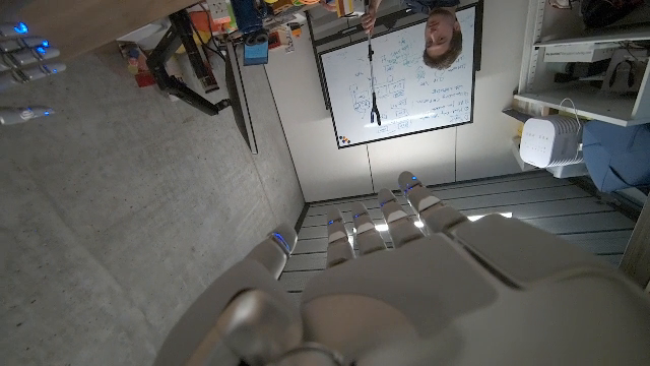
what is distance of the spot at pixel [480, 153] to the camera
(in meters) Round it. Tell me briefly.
About 2.3 m.
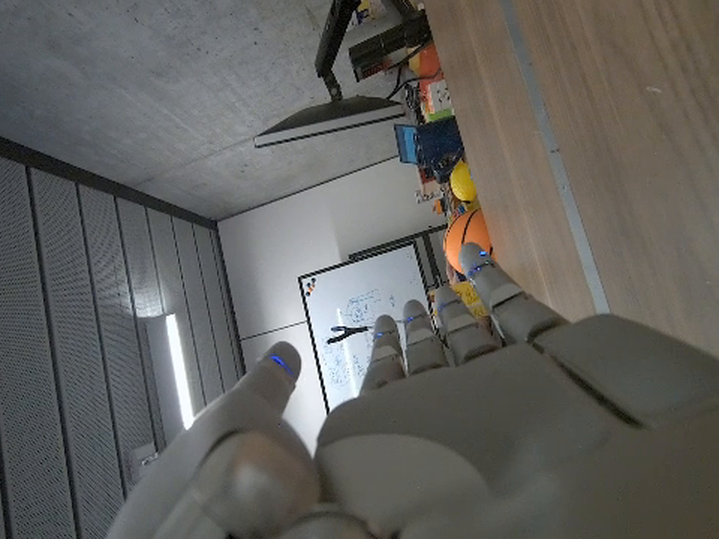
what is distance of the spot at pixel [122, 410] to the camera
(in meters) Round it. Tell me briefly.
About 1.5 m.
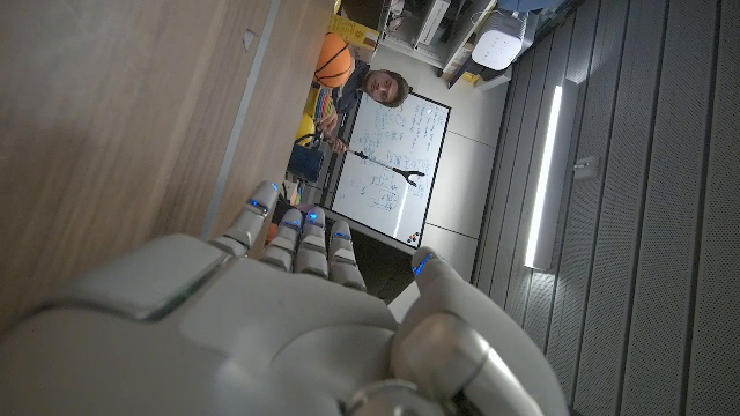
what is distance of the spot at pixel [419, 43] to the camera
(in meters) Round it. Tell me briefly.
About 2.4 m.
